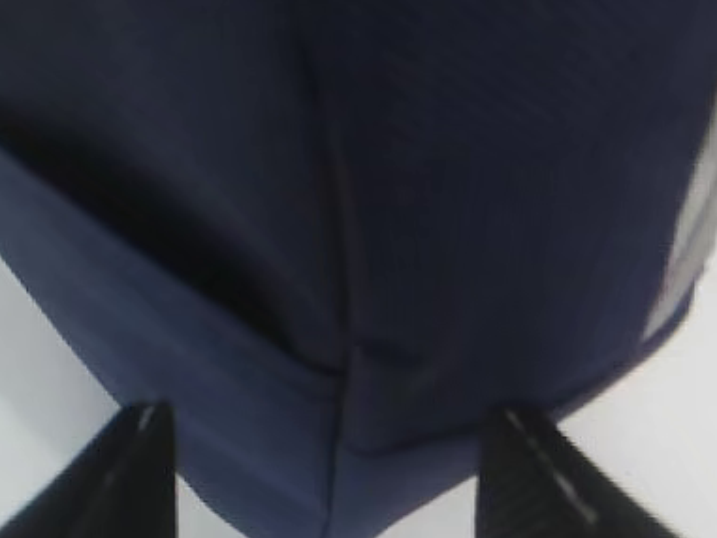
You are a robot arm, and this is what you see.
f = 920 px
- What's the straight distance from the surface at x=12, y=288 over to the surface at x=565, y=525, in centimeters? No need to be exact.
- 22 centimeters
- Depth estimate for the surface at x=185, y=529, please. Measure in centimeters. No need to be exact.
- 26 centimeters
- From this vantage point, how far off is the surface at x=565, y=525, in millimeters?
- 89 millimeters
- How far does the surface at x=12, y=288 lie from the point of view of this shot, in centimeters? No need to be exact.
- 27 centimeters
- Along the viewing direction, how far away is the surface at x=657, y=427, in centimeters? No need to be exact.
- 31 centimeters
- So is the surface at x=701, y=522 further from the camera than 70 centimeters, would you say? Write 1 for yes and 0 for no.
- 0
